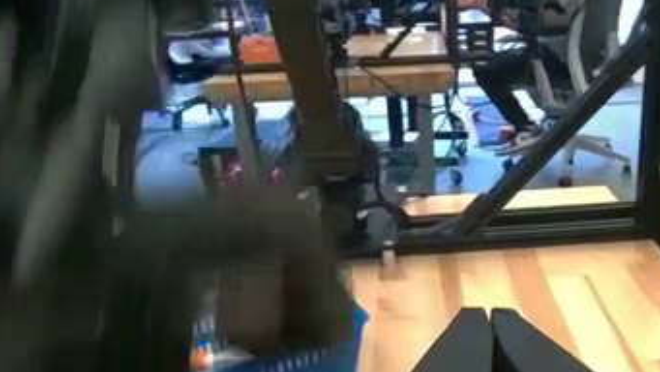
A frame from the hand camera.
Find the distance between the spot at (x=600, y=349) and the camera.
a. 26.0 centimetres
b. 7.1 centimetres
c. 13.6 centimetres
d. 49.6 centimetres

d.

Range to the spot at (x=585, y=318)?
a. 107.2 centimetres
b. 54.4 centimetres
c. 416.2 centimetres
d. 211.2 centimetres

b.

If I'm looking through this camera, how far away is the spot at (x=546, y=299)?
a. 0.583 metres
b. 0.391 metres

a.

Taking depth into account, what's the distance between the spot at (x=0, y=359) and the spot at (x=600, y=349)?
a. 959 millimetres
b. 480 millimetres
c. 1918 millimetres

b.

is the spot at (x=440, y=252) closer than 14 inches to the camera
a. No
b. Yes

a.

